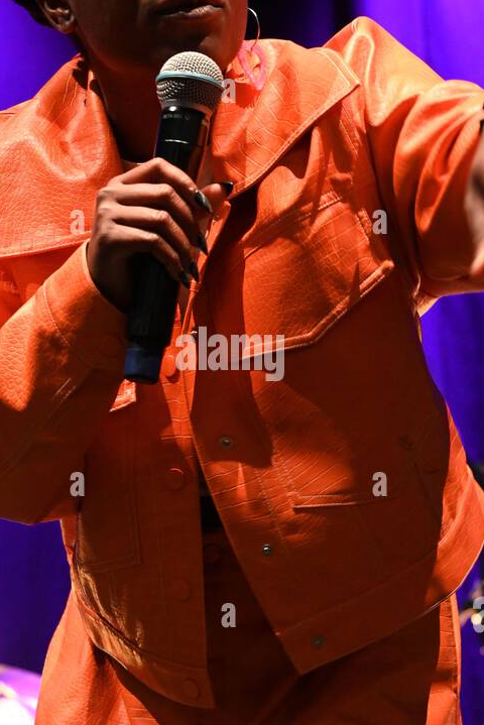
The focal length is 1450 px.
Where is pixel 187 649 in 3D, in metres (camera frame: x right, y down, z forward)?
(-0.05, 0.27, 1.37)

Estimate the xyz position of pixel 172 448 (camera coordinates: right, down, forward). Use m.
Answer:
(-0.07, 0.08, 1.40)

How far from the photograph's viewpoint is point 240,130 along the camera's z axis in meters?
1.44

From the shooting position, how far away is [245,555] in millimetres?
1354

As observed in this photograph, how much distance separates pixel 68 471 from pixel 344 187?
1.26 feet

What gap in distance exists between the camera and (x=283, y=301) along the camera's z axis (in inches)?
54.1

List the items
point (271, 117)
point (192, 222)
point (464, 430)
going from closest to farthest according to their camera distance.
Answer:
point (192, 222), point (271, 117), point (464, 430)

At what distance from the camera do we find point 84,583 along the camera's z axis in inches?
57.3

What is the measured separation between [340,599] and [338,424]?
6.5 inches

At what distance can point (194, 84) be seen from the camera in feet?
4.27

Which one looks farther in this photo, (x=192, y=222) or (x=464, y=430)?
(x=464, y=430)

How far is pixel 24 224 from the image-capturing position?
4.75 ft

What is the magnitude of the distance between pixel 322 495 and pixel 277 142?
0.35m

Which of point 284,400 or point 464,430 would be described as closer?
point 284,400

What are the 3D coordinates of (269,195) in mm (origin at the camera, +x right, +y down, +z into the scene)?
(27, -161, 1399)

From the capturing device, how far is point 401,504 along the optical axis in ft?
4.57

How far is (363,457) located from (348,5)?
2.45 m

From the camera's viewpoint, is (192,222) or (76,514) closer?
(192,222)

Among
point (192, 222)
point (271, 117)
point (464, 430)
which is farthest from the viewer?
point (464, 430)

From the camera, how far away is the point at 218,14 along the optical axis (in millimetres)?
1406

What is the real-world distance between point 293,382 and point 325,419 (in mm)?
46

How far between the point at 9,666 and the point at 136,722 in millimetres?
2479

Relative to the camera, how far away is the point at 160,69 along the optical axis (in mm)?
1408
